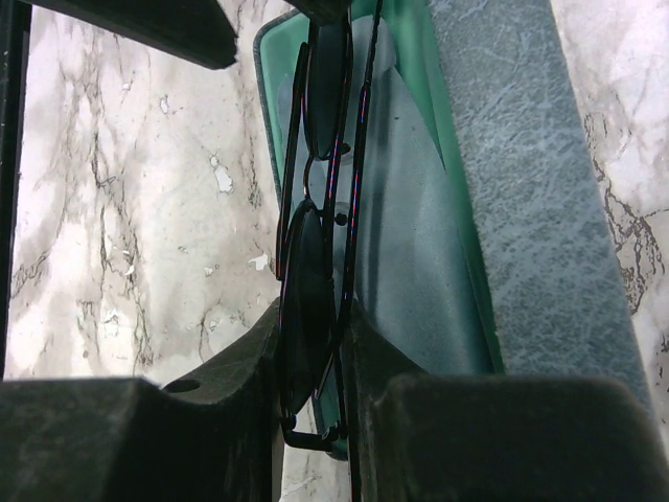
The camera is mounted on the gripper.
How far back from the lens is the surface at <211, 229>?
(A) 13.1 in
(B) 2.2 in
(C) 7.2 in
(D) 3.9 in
C
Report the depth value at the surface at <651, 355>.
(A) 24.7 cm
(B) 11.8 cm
B
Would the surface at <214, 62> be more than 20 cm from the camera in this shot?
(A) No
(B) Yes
A
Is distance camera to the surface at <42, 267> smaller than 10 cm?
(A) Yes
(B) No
B
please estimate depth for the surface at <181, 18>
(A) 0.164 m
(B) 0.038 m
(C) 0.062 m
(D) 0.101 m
D
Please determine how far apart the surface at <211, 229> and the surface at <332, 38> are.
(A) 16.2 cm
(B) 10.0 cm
B
